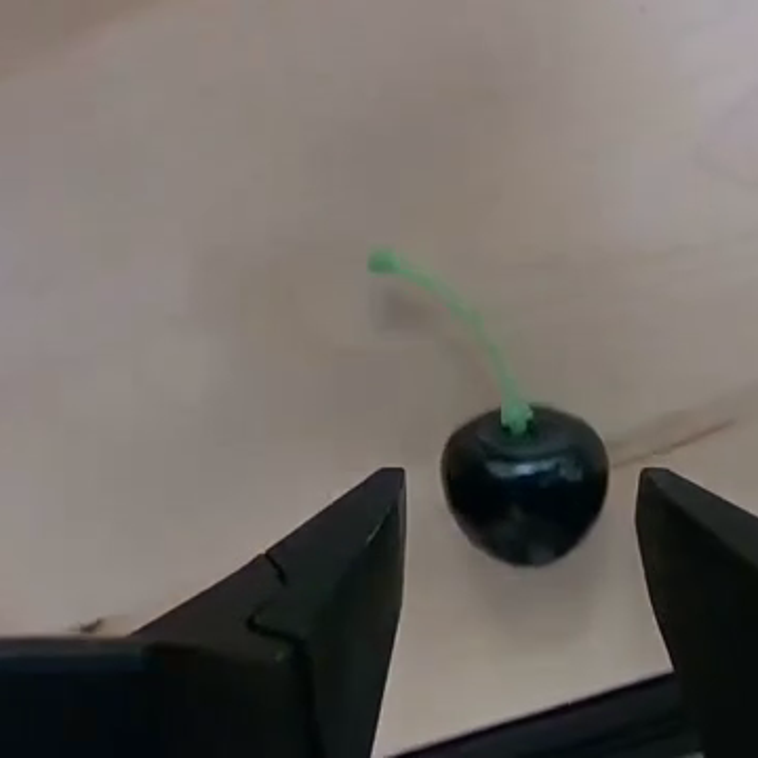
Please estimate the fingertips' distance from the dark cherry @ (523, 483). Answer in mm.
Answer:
Roughly 7 millimeters.
